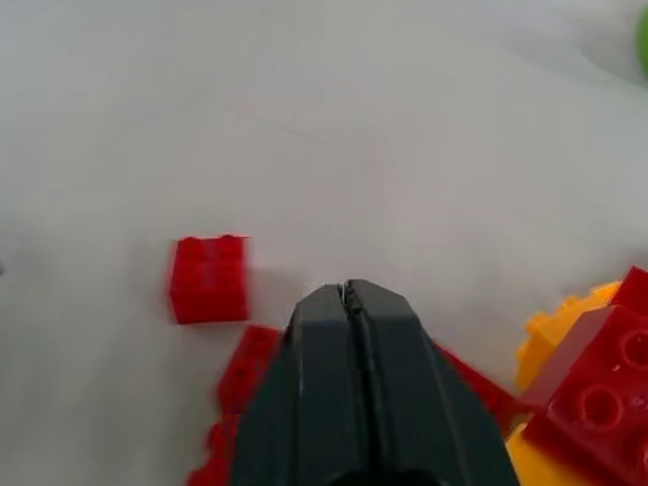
1. How far from the camera would you say the spot at pixel 179,423 is? A rough figure will do.
16 cm.
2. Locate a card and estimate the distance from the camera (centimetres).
No card in view.
3. Do you see a red brick anywhere? (yes/no)
Yes.
4. Check which of the spot at pixel 355,383 and the spot at pixel 190,384 is farther from the camera.
The spot at pixel 190,384.
